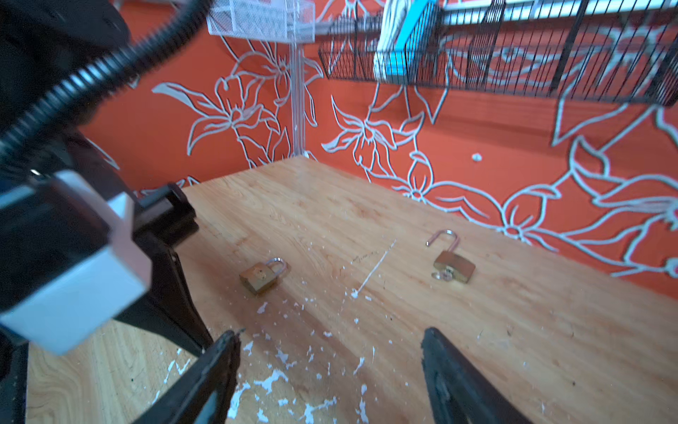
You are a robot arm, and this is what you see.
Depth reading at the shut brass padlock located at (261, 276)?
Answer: about 37.8 centimeters
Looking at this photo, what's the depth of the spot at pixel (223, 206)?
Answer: about 58.6 centimeters
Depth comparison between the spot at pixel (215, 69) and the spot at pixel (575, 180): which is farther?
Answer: the spot at pixel (215, 69)
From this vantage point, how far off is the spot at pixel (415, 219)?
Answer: about 56.3 centimeters
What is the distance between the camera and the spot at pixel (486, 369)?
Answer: about 28.4 centimeters
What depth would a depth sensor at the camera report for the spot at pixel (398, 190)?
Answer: about 72.0 centimeters
